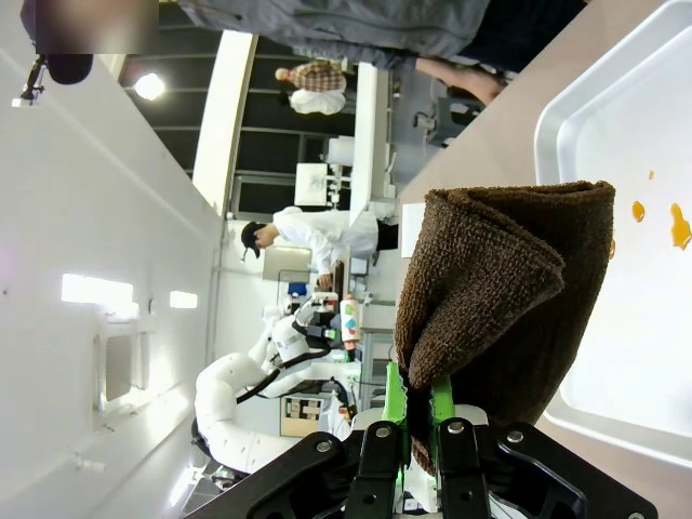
Which of these is closer to the viewer: the surface at (160,334) or the cloth near (497,293)?
the cloth near (497,293)

what depth is the surface at (187,271) at
approximately 14.6 feet

Is the surface at (598,412) less than 0.56 feet away from where the picture was taken?
no

In the actual world, the cloth near (497,293) is how far from the surface at (629,370)?
approximately 0.9 feet

Could you estimate how far the surface at (101,427) is from the camera?
approximately 7.6 feet

How far is the surface at (281,173) located from the surface at (350,327)?
approximately 16.8 feet

